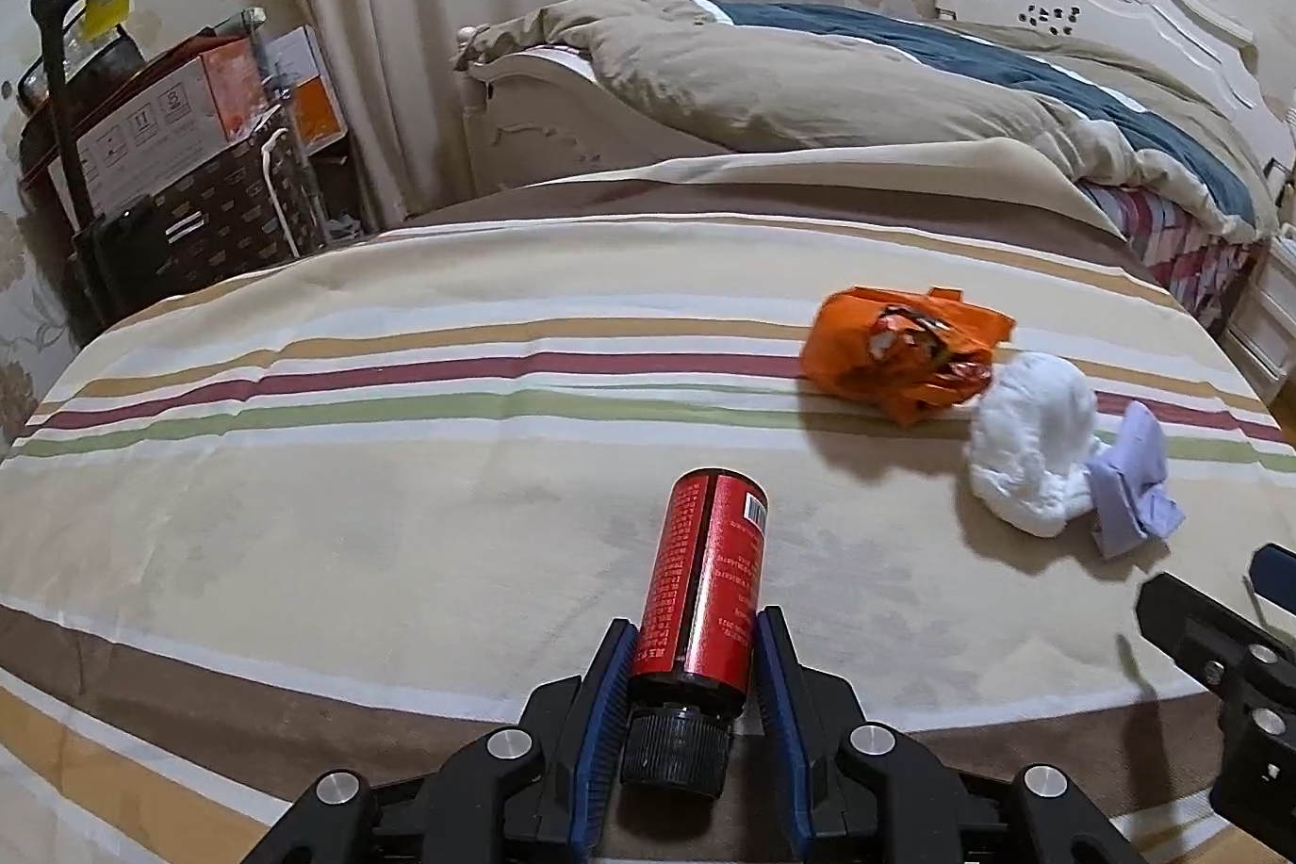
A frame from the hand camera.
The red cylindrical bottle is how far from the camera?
99 millimetres
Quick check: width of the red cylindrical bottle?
21 millimetres
